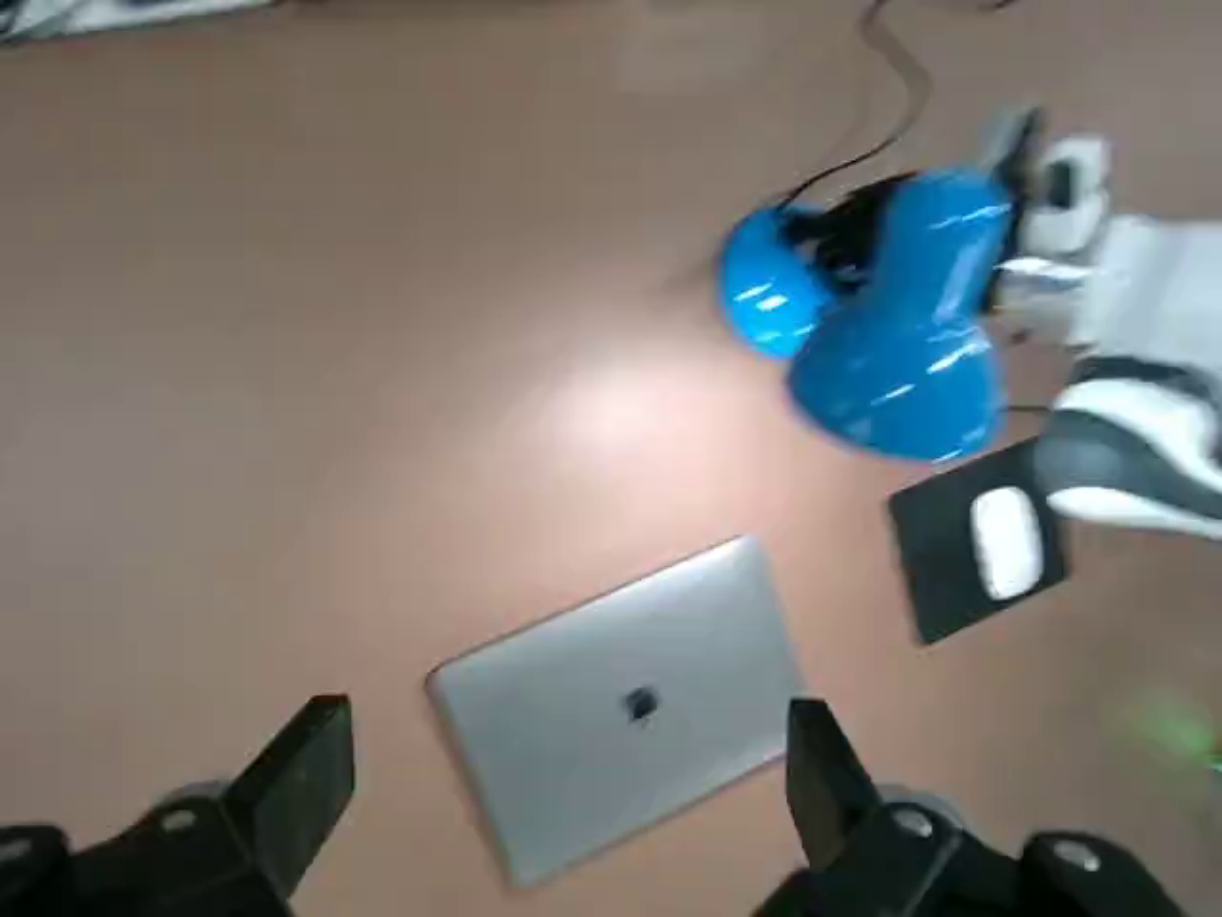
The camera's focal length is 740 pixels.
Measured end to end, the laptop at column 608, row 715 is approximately 30.0 centimetres.
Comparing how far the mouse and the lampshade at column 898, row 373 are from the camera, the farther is the mouse.
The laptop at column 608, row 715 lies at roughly 63.3 centimetres from the camera.
